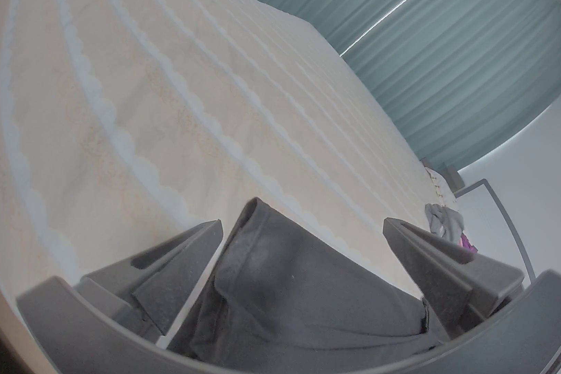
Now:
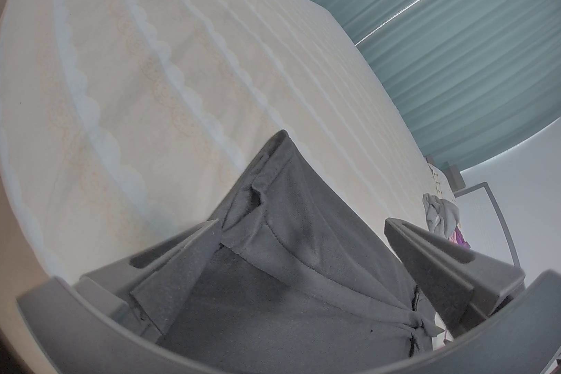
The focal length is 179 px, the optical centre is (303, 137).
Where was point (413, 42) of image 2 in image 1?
[400, 46]
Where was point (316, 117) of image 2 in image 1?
[303, 155]
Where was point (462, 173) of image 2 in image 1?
[460, 172]
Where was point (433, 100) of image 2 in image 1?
[425, 103]
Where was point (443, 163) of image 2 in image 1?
[440, 164]
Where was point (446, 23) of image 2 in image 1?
[431, 24]
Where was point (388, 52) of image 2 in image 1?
[375, 58]
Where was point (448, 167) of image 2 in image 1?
[445, 168]
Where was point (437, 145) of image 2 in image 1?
[433, 147]
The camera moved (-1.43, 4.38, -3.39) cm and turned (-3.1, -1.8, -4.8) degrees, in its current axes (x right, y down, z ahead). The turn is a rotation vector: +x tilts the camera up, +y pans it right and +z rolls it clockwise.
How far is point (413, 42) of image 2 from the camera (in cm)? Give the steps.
Match in image 1: (400, 46)
Lens distortion: too large to triangulate
Estimated depth ≈ 125.0 cm
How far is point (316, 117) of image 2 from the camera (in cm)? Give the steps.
Match in image 1: (303, 155)
Lens distortion: small
Corrected for the turn = (303, 155) rotated by (3.1, 1.8, 4.8) degrees = (308, 145)
Disparity in y = 145 - 117 = 28 px
Pixels from centre = 145 - 137 = 8 px
Depth = (focal length × move down - pixels from centre × move ahead) / disparity = (179 × 4.38 - 8 × (-3.39)) / 28 = (784.02 - (-27.12)) / 28 = 811.14 / 28 = 29.0 cm
